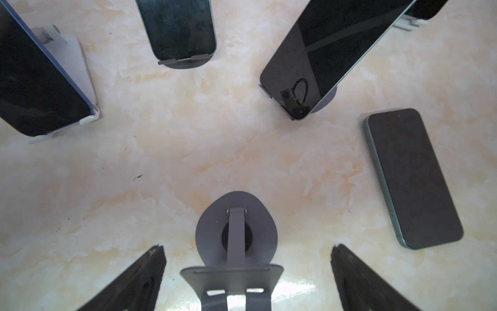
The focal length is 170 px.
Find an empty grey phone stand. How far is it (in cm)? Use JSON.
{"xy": [236, 242], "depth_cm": 15.5}
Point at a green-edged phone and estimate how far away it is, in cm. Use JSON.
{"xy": [411, 177], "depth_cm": 19.9}
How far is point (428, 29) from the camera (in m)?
0.261
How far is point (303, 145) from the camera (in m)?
0.213
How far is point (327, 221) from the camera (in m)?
0.193
